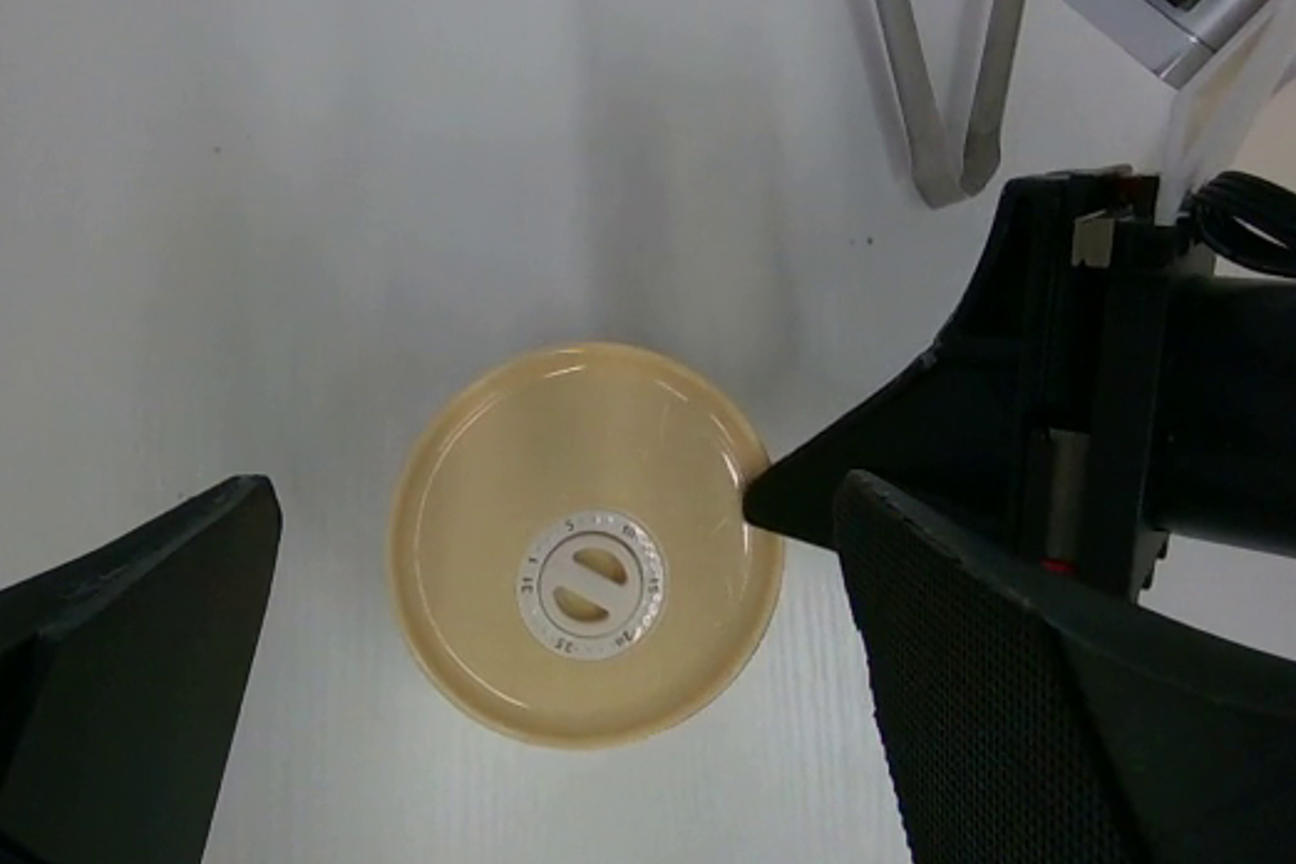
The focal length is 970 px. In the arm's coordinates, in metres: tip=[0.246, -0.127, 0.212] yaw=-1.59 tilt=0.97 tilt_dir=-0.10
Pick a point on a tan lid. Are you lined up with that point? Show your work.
Tan lid: at (587, 542)
Spot straight below the gripper: (500, 486)
Error right in the image ≈ 0.024 m
Error up in the image ≈ -0.017 m
Image right, in the arm's axes = (cos(yaw), sin(yaw)) = (cos(-1.59), sin(-1.59)) = (-0.019, -1.000)
Image up, in the arm's axes = (-sin(yaw), cos(yaw)) = (1.000, -0.019)
Move = error right * image right + error up * image up = 0.024 * (-0.019, -1.000) + (-0.017) * (1.000, -0.019) = (-0.017, -0.024) m
Goal = tip + move = (0.246, -0.127) + (-0.017, -0.024) = (0.229, -0.151) m
Length of the move = sqrt((-0.017)^2 + (-0.024)^2) = 0.029 m
Lined up (within 0.02 m)? 0.029 >= 0.02, so no
